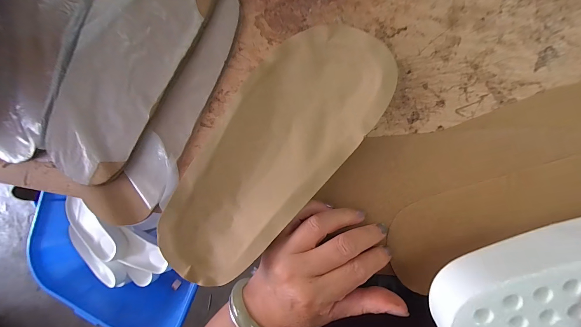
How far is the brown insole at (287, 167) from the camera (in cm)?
22.4
